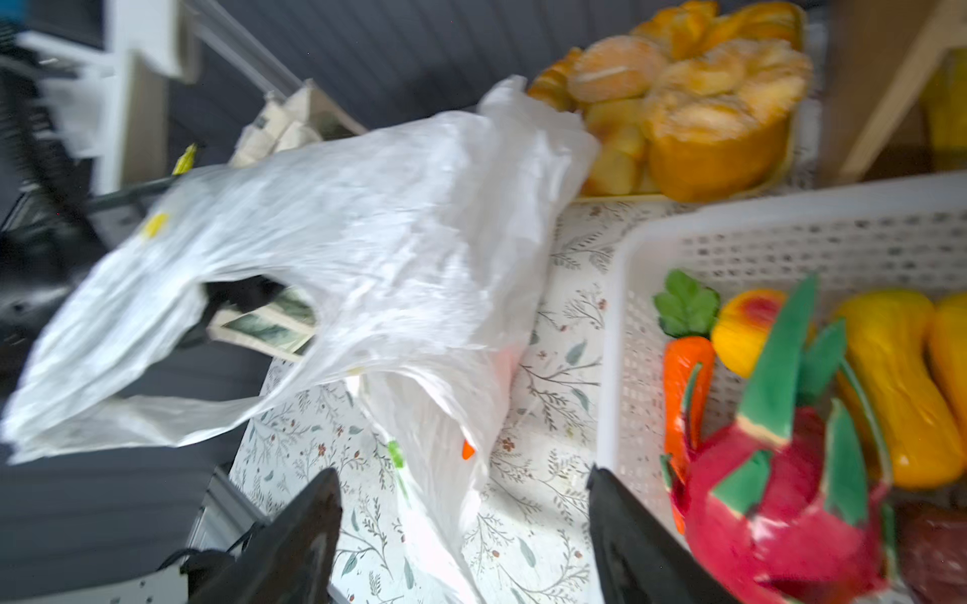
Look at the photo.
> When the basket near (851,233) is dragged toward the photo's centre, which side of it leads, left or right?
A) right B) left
B) left
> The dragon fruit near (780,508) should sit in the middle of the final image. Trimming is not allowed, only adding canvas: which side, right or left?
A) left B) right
B) right
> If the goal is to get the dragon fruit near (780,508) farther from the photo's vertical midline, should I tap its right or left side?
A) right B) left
B) left
